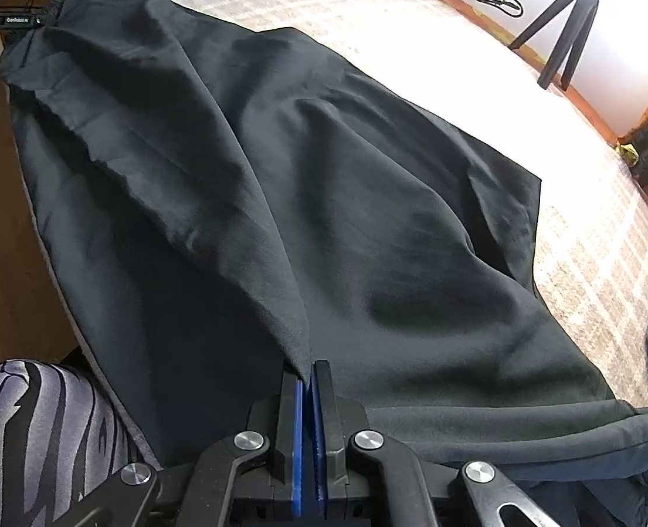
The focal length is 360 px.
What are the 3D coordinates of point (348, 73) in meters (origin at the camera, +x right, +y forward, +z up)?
(0.022, 0.270, 0.157)

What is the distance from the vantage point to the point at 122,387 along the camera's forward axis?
154 mm

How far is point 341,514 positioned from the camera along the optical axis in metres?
0.06

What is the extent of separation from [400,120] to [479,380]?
0.18 metres

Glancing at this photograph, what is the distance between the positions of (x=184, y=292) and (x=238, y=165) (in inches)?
2.77

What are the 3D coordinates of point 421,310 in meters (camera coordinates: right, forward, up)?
(0.051, 0.185, -0.025)

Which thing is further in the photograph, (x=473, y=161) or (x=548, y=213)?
(x=548, y=213)

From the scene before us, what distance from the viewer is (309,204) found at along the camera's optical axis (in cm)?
20.6

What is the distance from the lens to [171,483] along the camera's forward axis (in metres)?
0.06

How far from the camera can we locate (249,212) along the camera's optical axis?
0.17 m

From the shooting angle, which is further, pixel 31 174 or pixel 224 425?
pixel 31 174

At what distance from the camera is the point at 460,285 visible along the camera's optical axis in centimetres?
18.8

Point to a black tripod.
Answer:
[570,20]

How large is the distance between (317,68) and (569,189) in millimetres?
255

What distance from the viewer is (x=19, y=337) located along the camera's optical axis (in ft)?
1.66

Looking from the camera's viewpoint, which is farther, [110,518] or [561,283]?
[561,283]

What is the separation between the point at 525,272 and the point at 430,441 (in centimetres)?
12.4

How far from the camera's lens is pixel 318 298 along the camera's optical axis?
0.18 meters

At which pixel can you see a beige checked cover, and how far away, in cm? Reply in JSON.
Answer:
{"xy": [587, 232], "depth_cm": 26.9}
